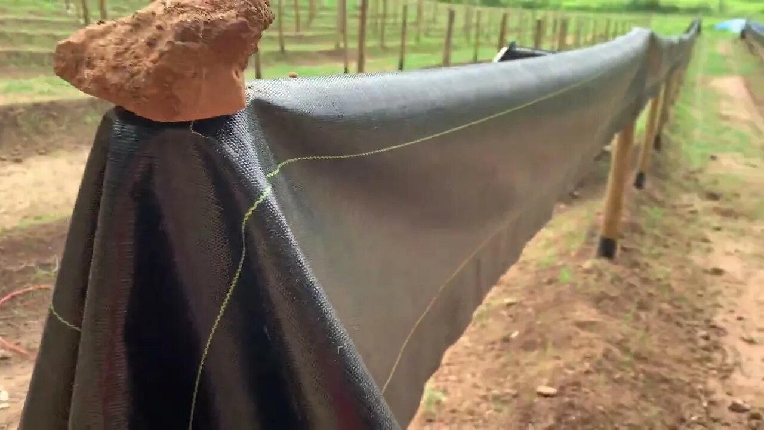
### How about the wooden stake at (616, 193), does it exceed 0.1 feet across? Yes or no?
yes

